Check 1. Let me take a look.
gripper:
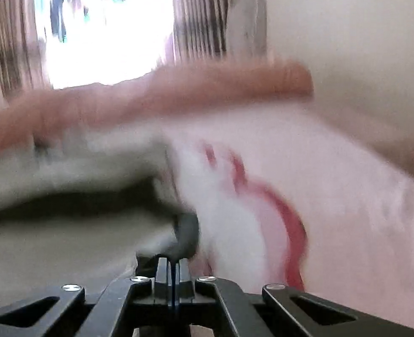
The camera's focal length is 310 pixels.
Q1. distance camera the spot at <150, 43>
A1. 284.5cm

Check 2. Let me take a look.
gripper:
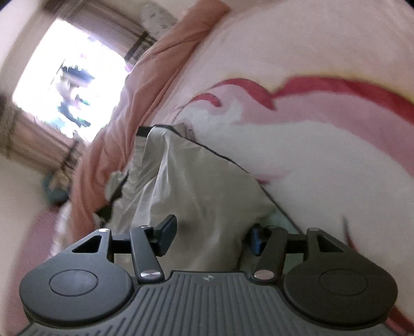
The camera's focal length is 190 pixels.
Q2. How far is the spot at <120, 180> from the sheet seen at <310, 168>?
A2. 37.7cm

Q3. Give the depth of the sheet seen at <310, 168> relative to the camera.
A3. 12.4cm

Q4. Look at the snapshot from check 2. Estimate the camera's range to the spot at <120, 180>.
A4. 39.0cm

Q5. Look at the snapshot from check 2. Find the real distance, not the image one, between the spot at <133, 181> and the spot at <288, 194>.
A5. 25.5cm

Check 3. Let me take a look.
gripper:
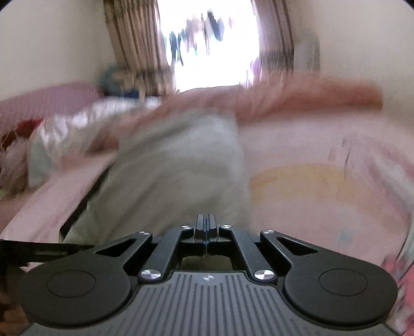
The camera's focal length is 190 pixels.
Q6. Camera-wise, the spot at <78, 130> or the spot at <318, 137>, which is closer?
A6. the spot at <318, 137>

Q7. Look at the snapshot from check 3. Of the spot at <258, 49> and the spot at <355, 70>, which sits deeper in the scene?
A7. the spot at <258, 49>

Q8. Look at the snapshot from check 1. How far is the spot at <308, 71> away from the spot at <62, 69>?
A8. 228.5cm

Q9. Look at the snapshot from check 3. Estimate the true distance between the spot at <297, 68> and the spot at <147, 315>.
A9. 259.7cm

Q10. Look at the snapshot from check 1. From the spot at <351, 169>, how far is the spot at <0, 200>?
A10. 57.6cm

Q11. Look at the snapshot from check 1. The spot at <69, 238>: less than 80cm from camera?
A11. yes

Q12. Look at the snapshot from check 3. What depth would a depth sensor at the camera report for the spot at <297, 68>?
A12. 193.3cm

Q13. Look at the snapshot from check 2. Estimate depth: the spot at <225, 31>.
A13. 40.2cm

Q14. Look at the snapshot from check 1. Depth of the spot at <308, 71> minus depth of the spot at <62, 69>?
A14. -149.4cm

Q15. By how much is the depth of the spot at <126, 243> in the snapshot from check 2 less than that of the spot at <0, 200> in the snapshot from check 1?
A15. 33.2cm

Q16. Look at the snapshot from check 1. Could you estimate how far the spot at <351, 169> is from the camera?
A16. 48.8cm

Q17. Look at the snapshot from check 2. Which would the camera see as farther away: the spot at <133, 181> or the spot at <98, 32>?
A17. the spot at <98, 32>

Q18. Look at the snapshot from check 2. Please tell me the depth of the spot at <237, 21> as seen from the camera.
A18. 37.8cm

